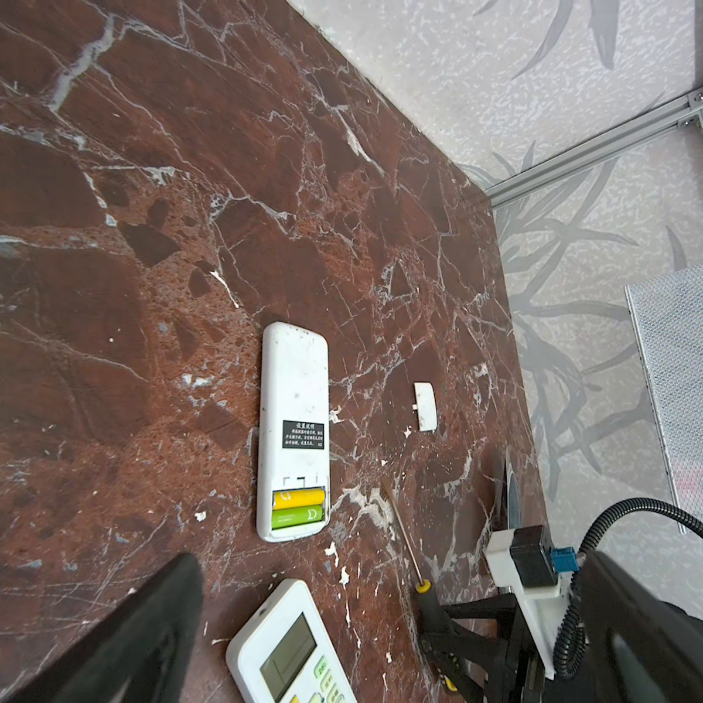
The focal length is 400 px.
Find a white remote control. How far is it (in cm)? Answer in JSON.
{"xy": [293, 487], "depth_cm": 26.1}
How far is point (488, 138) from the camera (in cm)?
68.1
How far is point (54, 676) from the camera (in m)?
0.061
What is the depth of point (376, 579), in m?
0.325
